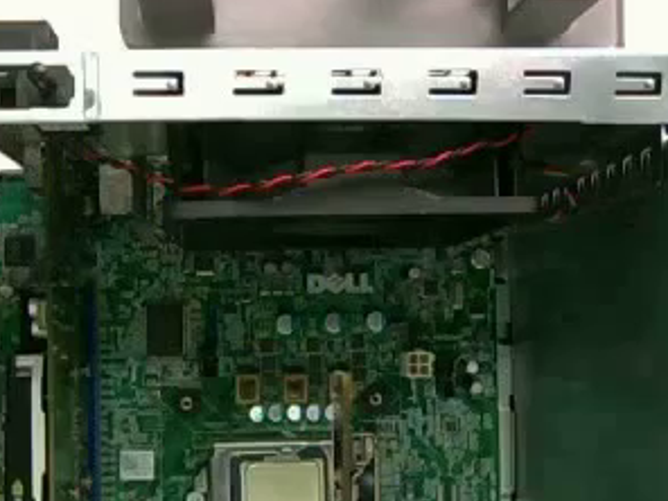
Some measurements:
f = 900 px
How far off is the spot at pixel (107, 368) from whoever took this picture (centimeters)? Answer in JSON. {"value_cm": 34.7}
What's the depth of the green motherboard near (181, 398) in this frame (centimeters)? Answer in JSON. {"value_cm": 34.8}
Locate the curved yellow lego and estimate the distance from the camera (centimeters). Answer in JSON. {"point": null, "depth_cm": null}
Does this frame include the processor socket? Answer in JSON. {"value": true}
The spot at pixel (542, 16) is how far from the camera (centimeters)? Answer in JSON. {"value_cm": 32.2}
